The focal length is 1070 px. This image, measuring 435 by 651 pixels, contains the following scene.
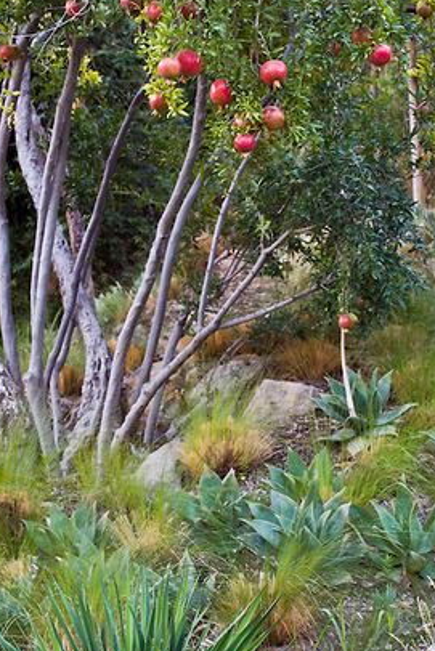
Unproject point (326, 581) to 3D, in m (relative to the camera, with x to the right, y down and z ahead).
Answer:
(0.38, 0.89, 3.69)

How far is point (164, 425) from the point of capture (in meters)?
6.10

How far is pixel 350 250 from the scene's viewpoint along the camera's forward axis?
5.42 metres

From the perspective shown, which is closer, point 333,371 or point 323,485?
point 323,485

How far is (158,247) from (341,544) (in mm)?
2086

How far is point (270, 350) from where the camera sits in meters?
6.43

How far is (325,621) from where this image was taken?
3.64 m

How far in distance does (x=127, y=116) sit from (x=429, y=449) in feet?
7.48

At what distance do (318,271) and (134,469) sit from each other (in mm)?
1498

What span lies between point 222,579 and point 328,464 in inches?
25.9

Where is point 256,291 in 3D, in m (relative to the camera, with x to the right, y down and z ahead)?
(0.27, -0.24, 7.51)

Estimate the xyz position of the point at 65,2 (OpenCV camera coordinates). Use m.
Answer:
(-0.69, -1.47, 4.94)

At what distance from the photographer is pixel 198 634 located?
144 inches

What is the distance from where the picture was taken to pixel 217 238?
5547 mm

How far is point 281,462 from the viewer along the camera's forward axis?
5.14 m

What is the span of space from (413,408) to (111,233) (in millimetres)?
3939

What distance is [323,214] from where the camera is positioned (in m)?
5.46

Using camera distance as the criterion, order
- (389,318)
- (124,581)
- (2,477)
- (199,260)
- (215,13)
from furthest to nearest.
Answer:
(199,260)
(389,318)
(2,477)
(215,13)
(124,581)

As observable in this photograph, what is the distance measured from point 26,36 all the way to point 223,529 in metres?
2.56

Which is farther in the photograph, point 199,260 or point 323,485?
point 199,260

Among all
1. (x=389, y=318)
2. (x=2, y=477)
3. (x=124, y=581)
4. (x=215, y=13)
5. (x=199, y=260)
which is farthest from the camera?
(x=199, y=260)

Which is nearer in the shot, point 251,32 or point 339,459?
point 251,32

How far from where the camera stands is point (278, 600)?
11.5ft
